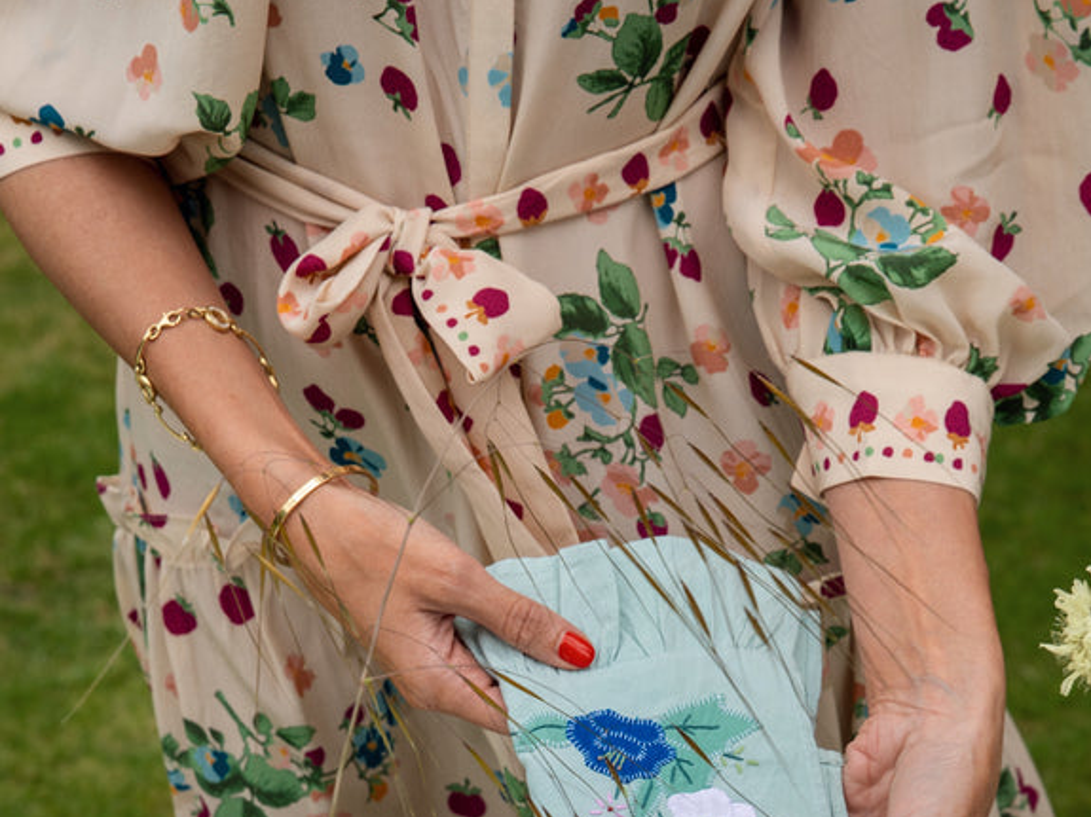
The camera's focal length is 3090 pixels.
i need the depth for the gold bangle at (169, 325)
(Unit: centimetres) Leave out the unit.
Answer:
133.9
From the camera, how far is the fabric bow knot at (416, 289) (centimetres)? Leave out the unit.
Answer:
138.6
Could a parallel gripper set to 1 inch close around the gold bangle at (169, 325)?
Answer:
Nope.
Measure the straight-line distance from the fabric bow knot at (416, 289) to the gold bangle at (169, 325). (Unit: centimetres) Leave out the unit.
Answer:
11.6
